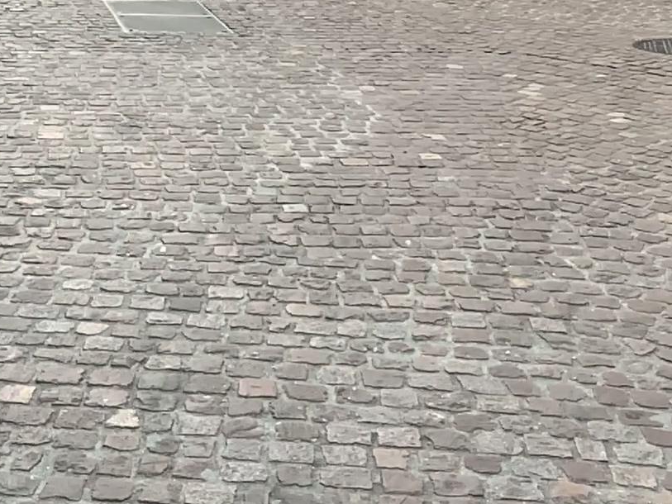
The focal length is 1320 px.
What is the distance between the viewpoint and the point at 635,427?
3.14 meters

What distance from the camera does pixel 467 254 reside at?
14.3ft

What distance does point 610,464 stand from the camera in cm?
294

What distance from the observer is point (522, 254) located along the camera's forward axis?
4400 mm

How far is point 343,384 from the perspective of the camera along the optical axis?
3.27 meters

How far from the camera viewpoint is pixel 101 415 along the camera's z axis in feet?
9.83

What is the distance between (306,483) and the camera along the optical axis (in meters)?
2.76

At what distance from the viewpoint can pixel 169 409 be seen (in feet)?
10.0
